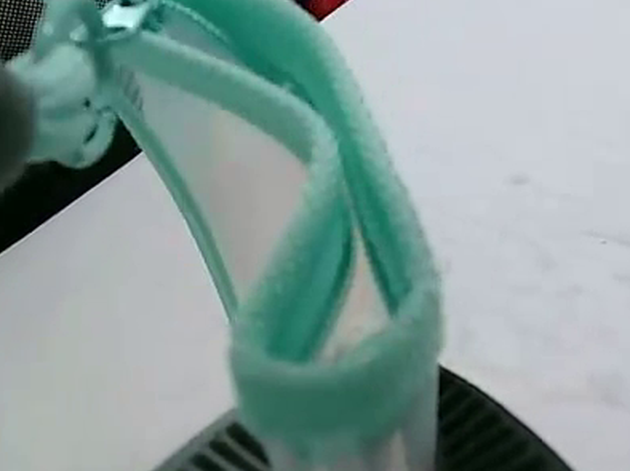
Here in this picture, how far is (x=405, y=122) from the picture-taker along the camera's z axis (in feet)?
0.99

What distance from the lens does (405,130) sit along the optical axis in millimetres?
302

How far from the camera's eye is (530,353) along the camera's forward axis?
0.24m

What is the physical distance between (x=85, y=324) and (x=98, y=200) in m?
0.06

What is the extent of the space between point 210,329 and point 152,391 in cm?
3.1

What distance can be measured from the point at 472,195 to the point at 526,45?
0.249 ft

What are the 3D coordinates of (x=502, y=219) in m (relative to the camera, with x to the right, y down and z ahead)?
(0.071, -0.006, 0.266)

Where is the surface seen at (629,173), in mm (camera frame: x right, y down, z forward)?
(116, -23, 256)

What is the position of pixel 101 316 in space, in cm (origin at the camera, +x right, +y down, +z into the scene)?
(-8.7, 3.3, 31.0)

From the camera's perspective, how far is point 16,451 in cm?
29.3

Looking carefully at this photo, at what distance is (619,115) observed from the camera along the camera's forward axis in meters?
0.27

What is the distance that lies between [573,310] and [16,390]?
8.70 inches

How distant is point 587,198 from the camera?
0.846 ft

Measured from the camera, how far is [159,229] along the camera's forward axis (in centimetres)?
32.2

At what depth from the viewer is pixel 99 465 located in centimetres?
27.6

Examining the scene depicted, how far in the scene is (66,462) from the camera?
0.28 m

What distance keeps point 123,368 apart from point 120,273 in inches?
1.74

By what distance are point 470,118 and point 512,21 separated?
0.05 metres
